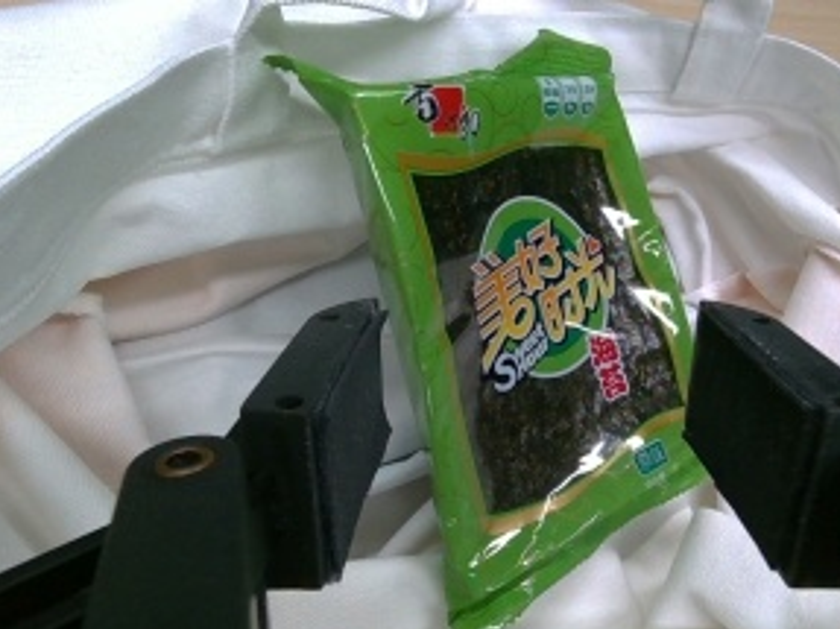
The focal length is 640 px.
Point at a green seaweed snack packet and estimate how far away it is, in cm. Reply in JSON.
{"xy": [522, 253], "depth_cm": 17.4}
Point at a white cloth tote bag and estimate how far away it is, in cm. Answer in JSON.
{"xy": [121, 226], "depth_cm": 14.1}
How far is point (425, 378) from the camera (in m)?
0.15
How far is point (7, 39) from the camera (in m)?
0.13
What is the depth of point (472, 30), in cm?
19.7
